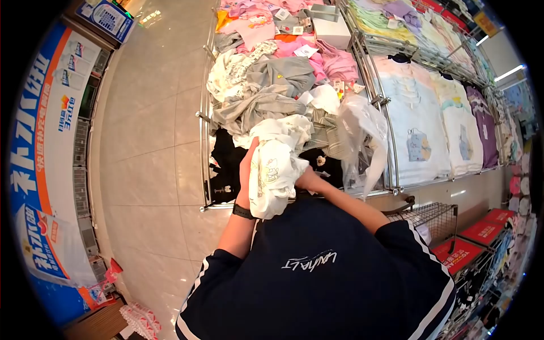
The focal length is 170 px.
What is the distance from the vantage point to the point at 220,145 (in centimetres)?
72.4

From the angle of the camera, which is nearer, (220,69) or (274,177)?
(274,177)

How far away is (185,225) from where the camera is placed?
1.500 meters

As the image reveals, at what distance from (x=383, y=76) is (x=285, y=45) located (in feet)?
1.692

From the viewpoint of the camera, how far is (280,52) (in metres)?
0.592

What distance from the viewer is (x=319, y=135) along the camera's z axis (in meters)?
0.633

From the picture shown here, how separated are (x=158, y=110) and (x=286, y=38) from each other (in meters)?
1.753

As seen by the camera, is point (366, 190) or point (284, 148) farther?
point (366, 190)

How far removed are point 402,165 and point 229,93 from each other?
0.841 meters

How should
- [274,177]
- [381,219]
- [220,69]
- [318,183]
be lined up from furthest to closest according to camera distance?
1. [220,69]
2. [318,183]
3. [381,219]
4. [274,177]

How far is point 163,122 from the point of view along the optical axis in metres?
1.576

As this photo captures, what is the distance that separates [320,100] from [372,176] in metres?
0.360

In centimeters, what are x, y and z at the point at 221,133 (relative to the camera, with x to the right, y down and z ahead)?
(-25.3, -17.8, 72.8)

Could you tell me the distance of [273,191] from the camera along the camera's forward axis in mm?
320

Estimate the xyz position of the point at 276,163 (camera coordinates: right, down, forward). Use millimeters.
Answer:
(-3, -18, 317)

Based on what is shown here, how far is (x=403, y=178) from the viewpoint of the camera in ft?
2.195

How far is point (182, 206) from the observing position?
4.922 feet

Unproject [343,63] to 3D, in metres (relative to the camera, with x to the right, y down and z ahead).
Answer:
(0.293, -0.495, 0.636)

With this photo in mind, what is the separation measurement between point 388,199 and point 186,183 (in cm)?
192.0

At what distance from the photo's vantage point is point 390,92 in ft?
2.164

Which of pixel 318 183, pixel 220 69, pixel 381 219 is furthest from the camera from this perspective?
pixel 220 69

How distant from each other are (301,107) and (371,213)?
16.44 inches

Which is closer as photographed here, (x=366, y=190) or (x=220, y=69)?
(x=366, y=190)
